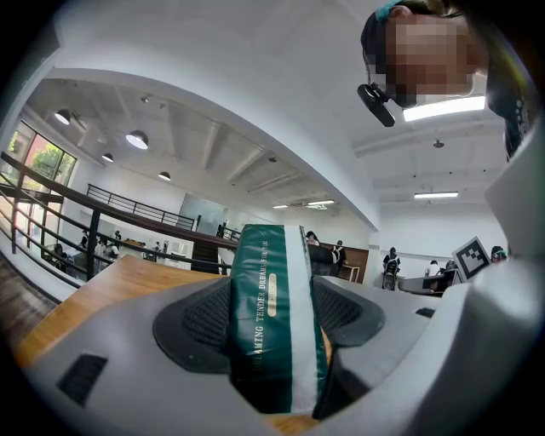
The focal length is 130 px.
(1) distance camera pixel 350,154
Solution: 245 cm
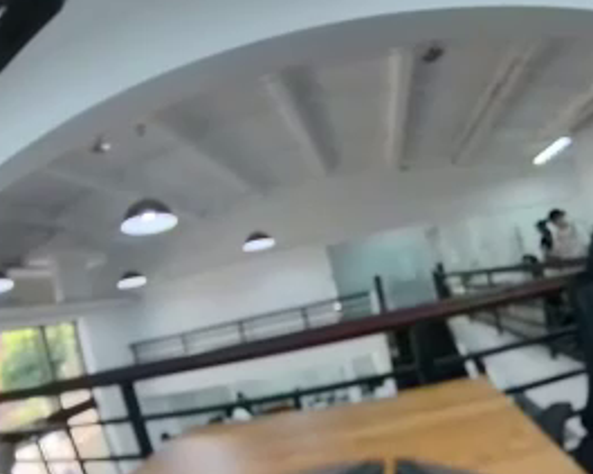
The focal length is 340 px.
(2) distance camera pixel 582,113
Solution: 415 cm
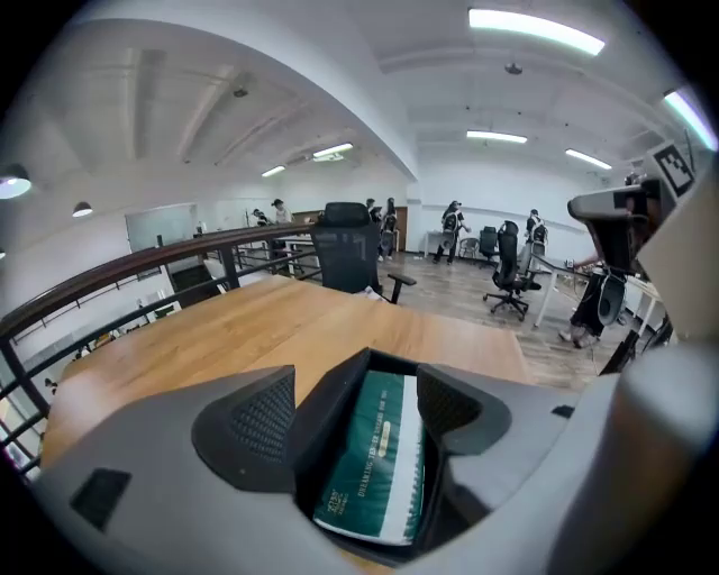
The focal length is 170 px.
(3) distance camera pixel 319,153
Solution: 366 cm
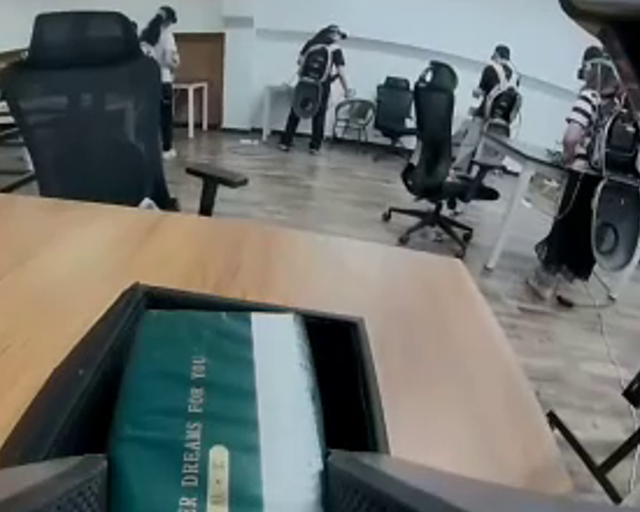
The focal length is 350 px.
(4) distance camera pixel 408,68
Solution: 454 cm
